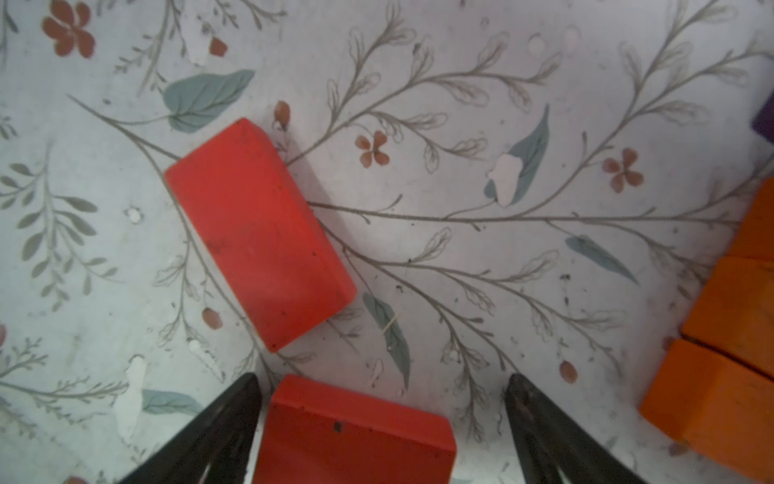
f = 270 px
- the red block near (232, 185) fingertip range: 8.1cm
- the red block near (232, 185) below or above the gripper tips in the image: above
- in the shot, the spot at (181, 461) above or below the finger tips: below
